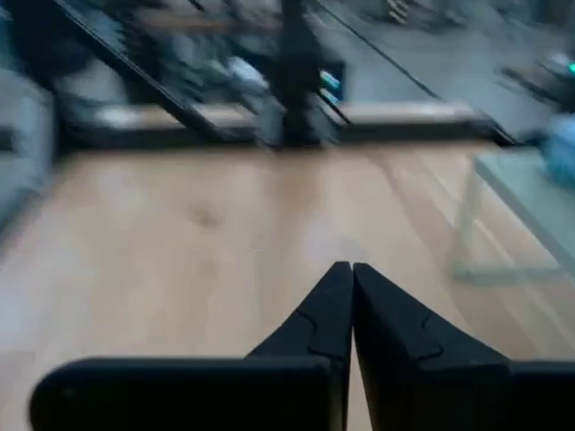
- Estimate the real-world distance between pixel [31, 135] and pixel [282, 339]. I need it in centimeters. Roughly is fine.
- 62 centimeters
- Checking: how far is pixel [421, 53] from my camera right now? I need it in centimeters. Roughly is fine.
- 443 centimeters
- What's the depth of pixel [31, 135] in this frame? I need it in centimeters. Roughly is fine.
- 56 centimeters
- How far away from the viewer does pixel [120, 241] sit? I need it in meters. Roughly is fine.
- 0.46 meters
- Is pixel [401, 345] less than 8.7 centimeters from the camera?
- yes
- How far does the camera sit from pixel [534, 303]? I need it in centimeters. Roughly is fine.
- 37 centimeters
